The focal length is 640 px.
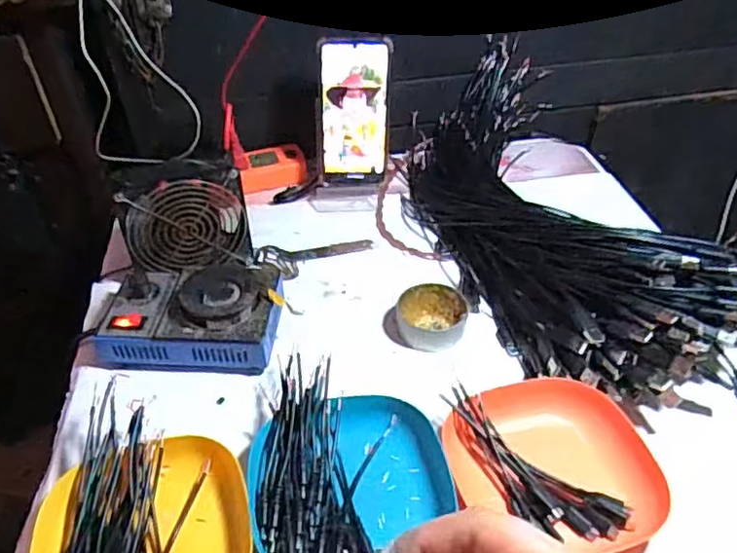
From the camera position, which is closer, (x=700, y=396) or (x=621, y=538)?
(x=621, y=538)

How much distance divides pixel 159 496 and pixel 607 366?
1.154 ft

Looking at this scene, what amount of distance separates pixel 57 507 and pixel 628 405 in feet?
1.42

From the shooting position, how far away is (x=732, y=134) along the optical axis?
2.896ft

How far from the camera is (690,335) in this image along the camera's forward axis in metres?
0.49

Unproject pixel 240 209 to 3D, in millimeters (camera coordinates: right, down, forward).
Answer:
(-127, -66, 628)

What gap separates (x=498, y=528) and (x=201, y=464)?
0.30m

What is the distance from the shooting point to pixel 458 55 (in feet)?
2.51

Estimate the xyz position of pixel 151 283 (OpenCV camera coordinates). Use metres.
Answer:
(-0.198, 0.007, 0.573)

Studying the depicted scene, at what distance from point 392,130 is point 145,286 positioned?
0.38 m

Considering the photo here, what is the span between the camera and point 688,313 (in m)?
0.50

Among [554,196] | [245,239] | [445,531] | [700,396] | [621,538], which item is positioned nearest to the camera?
[445,531]

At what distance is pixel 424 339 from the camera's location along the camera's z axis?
0.57m

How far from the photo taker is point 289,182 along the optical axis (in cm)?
75.9

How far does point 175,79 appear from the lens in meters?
0.71

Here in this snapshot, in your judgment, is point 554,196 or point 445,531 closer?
point 445,531

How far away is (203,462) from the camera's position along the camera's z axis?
0.47 metres

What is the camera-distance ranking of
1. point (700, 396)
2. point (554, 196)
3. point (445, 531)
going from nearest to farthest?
point (445, 531), point (700, 396), point (554, 196)

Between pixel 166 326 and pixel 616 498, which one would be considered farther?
pixel 166 326

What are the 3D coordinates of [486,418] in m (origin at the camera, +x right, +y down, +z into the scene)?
(0.087, 0.105, 0.476)

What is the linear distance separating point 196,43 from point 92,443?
1.486ft

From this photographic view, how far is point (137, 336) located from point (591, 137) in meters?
0.63

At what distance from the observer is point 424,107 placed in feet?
2.61
